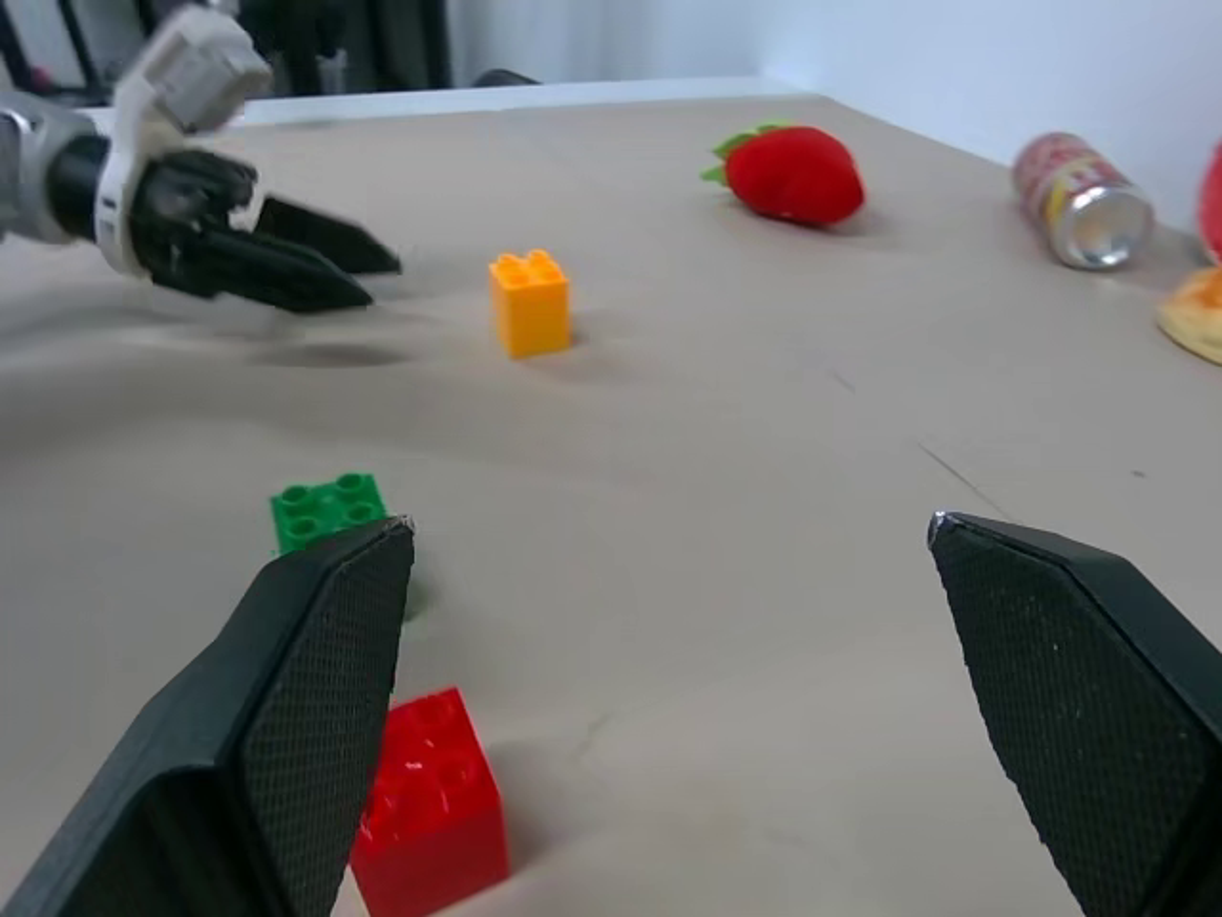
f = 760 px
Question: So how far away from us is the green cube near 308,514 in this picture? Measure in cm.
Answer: 21.1 centimetres

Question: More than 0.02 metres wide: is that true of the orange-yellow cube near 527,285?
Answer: yep

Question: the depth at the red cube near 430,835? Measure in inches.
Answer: 5.7 inches

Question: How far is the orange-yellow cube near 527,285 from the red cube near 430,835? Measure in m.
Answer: 0.248 metres

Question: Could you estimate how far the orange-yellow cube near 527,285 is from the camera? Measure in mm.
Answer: 341 millimetres

